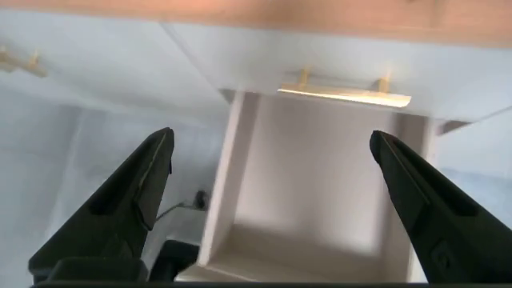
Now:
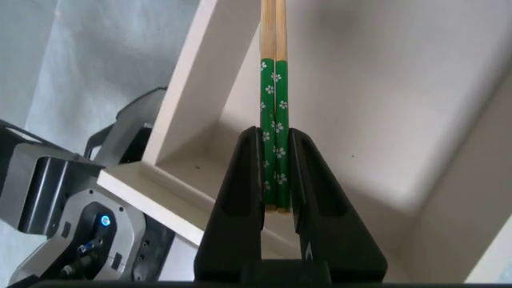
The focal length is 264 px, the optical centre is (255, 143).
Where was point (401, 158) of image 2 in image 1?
[365, 220]
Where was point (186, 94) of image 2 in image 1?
[220, 213]
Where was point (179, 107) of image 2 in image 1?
[217, 223]
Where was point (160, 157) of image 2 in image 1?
[209, 259]
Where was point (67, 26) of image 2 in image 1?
[81, 166]
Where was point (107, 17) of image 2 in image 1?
[116, 153]
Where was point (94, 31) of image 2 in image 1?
[105, 167]
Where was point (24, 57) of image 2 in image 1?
[43, 200]
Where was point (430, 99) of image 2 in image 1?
[368, 178]
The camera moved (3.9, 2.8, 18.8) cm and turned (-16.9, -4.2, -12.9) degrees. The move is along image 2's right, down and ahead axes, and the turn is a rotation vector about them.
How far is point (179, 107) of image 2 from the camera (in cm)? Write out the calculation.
Match in image 1: (217, 223)
Lens distortion: small
With the camera's turn undone = (217, 223) rotated by (16.9, 4.2, 12.9) degrees = (230, 135)
Parallax in x = 230 - 179 = 51 px
Pixels from centre = 230 - 255 = -25 px
Depth = (focal length * move right - pixels from centre * move ahead) / parallax = (264 * 3.9 - (-25) * 18.8) / 51 = (1029.6 - (-470)) / 51 = 1499.6 / 51 = 29.4 cm
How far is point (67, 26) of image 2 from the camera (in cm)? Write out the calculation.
Match in image 1: (81, 166)
Lens distortion: small
With the camera's turn undone = (81, 166) rotated by (16.9, 4.2, 12.9) degrees = (109, 51)
Parallax in x = 109 - 67 = 42 px
Pixels from centre = 109 - 255 = -146 px
Depth = (focal length * move right - pixels from centre * move ahead) / parallax = (264 * 3.9 - (-146) * 18.8) / 42 = (1029.6 - (-2744.8)) / 42 = 3774.4 / 42 = 89.9 cm
